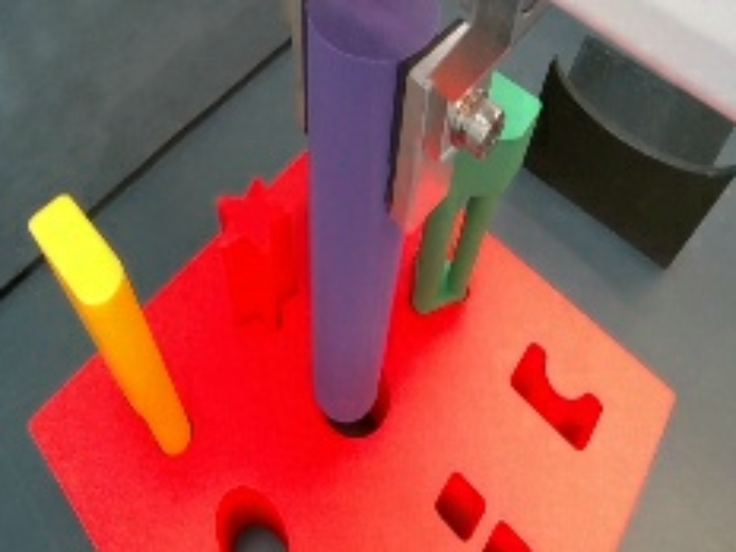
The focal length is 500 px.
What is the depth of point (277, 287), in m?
0.25
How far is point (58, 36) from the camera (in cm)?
34.0
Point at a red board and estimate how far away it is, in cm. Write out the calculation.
Position in the image: (474, 515)
Opposite edges: (39, 445), (655, 445)
Size in the image = 655 - 39 = 616 px
True size ≈ 29.6 cm
Depth = focal length * true size / size in the image = 500 * 29.6 / 616 = 24.0 cm
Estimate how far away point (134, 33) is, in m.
0.37
